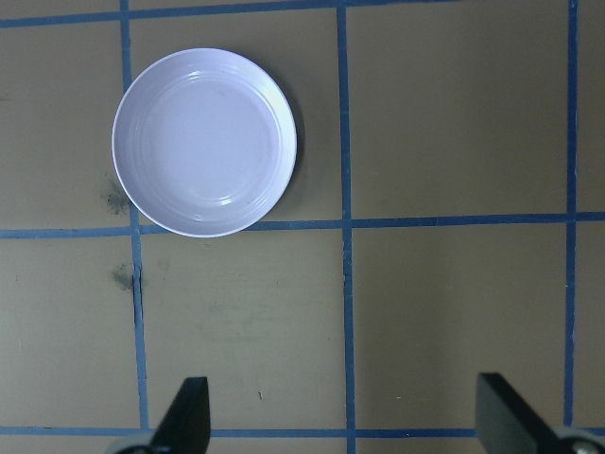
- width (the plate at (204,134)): 20 cm.
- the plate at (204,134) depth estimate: 48 cm.
